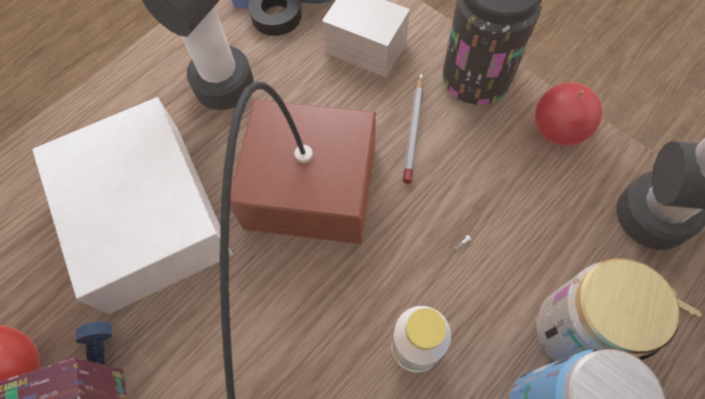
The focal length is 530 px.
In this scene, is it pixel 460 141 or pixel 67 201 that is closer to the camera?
pixel 67 201

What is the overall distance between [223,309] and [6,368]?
256mm

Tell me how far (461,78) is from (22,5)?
1608 mm

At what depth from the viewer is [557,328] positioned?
43.6 cm

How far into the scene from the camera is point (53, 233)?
1.791 ft

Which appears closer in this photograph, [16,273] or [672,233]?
[672,233]

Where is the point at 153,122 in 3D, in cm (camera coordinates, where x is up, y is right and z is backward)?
(7.6, -19.6, -52.2)

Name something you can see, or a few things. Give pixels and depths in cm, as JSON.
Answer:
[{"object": "box", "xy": [127, 207], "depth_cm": 48.5}, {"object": "bottle", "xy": [420, 338], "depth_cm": 39.8}, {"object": "jar", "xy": [609, 312], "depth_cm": 38.7}]

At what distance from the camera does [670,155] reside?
0.450m

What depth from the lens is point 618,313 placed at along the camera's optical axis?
1.267 ft

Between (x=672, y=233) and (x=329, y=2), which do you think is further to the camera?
(x=329, y=2)

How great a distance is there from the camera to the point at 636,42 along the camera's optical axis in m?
1.488

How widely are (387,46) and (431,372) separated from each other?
333mm

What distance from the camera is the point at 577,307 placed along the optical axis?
399 mm

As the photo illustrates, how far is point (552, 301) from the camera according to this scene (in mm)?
455

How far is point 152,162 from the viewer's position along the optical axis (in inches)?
19.83

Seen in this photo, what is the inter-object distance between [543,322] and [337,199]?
0.211 meters

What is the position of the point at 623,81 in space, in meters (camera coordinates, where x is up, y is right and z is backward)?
(0.319, 0.734, -1.437)
